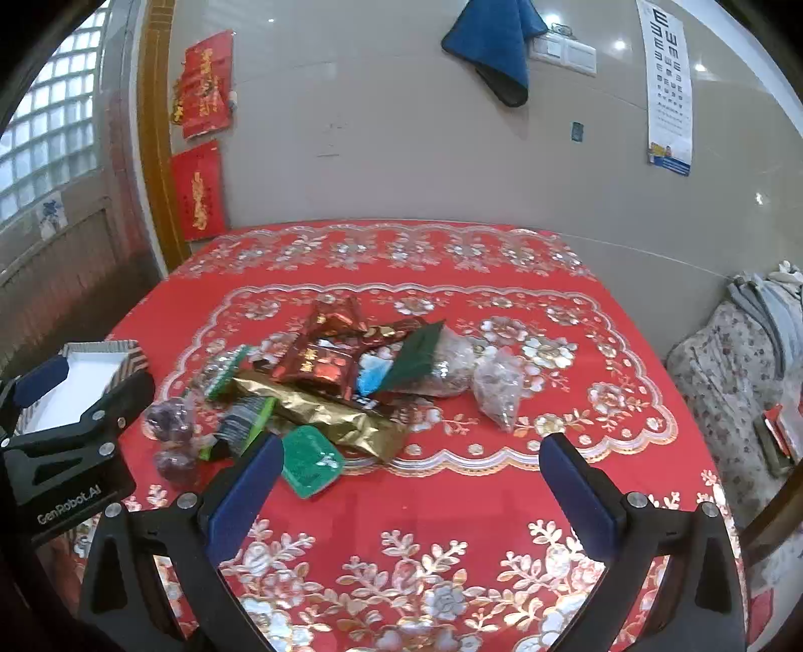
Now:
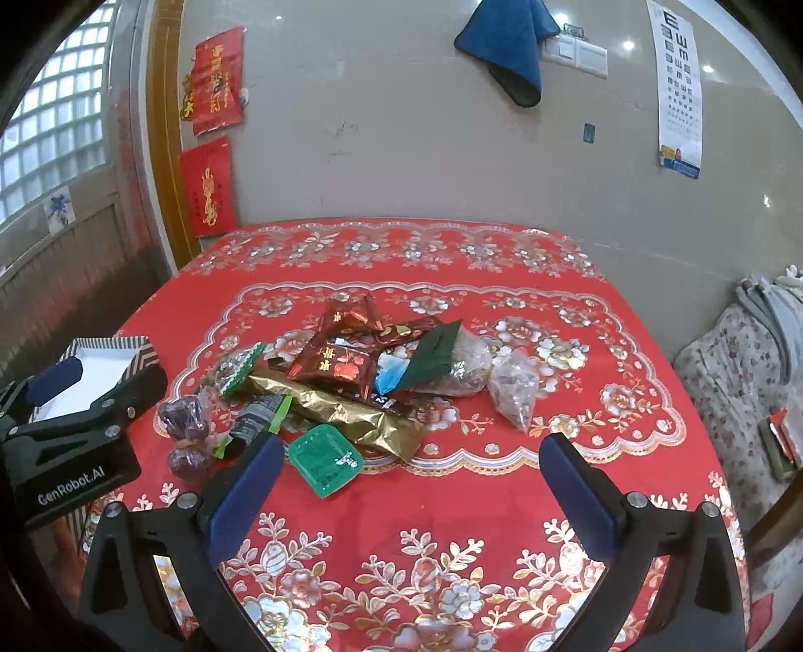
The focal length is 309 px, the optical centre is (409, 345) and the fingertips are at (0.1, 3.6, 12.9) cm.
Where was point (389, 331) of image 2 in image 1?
[373, 332]
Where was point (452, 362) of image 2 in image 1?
[434, 362]
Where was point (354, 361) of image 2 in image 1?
[336, 363]
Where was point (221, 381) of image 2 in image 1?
[205, 384]
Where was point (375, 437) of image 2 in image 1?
[356, 437]
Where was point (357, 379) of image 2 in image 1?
[338, 380]
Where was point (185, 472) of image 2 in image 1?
[171, 474]
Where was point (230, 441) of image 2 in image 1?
[215, 442]
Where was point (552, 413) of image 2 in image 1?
[537, 412]
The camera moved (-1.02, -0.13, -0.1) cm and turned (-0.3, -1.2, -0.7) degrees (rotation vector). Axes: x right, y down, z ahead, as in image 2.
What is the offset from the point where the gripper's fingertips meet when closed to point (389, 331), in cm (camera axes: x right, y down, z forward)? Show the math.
In image 1: (373, 332)
Lens distortion: small
With the camera's turn undone = (373, 332) rotated by (0.3, 1.2, 0.7) degrees = (380, 330)
Disparity in x = 380 - 389 = -9 px, too small to triangulate
Depth by eye: about 33.2 cm
Right of the camera = (x - centre x) * depth / focal length = (389 - 409) * 33.2 / 309 = -2.1 cm
Down from the camera = (y - centre y) * depth / focal length = (331 - 345) * 33.2 / 309 = -1.5 cm
Offset = (right, down, depth) - fingertips = (-2.1, -1.5, 33.2) - (0.1, 3.6, 12.9) = (-2.2, -5.1, 20.3) cm
Between the fingers? no
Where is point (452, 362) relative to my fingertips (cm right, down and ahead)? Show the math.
In image 1: (434, 362)
Lens distortion: small
With the camera's turn undone = (434, 362) rotated by (0.3, 1.2, 0.7) degrees = (440, 361)
Disparity in x = 440 - 452 = -12 px
Pixels from centre = 440 - 409 = 31 px
Depth = (focal length * move right - pixels from centre * move ahead) / disparity = (309 * (-1.02) - 31 * (-0.1)) / (-12) = (-315.18 - (-3.1)) / (-12) = -312.08 / (-12) = 26.0 cm
Right of the camera = (x - centre x) * depth / focal length = (452 - 409) * 26.0 / 309 = 3.6 cm
Down from the camera = (y - centre y) * depth / focal length = (362 - 345) * 26.0 / 309 = 1.4 cm
Offset = (right, down, depth) - fingertips = (3.6, 1.4, 26.0) - (0.1, 3.6, 12.9) = (3.5, -2.2, 13.1) cm
Between the fingers? no
